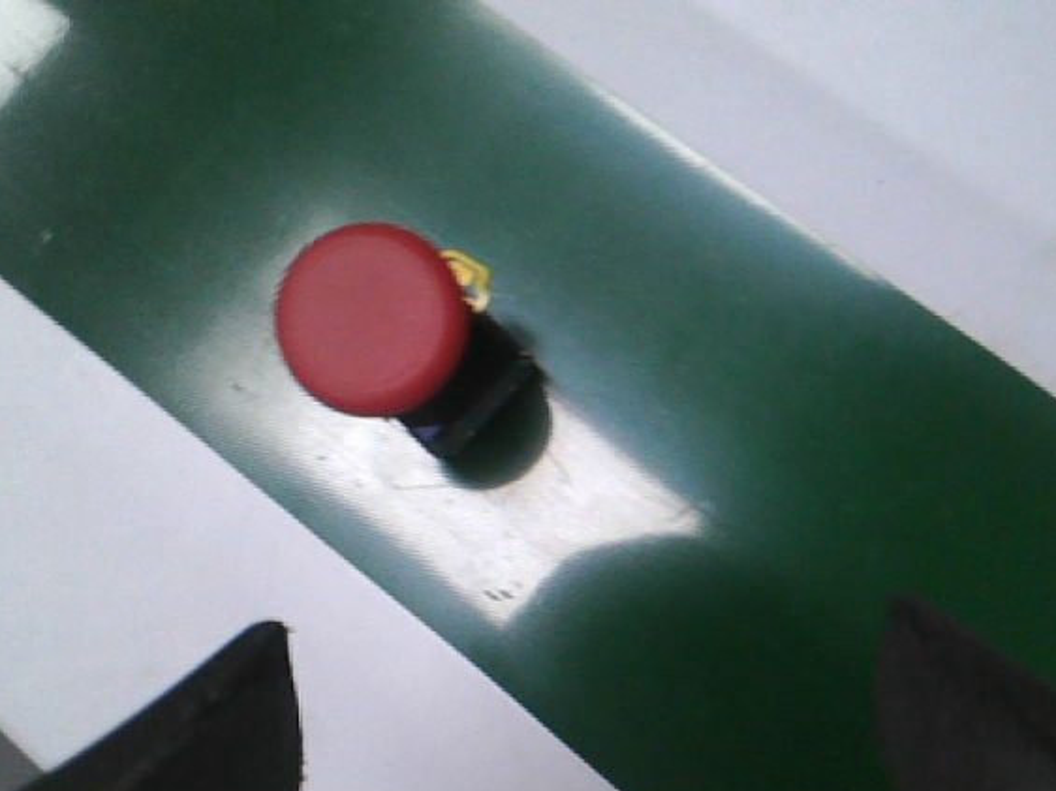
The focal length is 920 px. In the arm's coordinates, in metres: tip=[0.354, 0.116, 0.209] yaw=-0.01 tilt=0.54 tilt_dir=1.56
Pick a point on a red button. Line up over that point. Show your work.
Red button: at (372, 314)
Where the gripper would land: (601, 642)
Error right in the image ≈ -0.039 m
Error up in the image ≈ 0.062 m
Image right, in the arm's axes = (cos(yaw), sin(yaw)) = (cos(-0.01), sin(-0.01)) = (1.000, -0.010)
Image up, in the arm's axes = (-sin(yaw), cos(yaw)) = (0.010, 1.000)
Move = error right × image right + error up × image up = -0.039 × (1.000, -0.010) + 0.062 × (0.010, 1.000) = (-0.038, 0.062) m
New position = tip + move = (0.354, 0.116) + (-0.038, 0.062) = (0.316, 0.178) m
Distance to move = √((-0.038)² + 0.062²) = 0.073 m
Lined up before the move (within 0.02 m)? 0.073 ≥ 0.02, so no
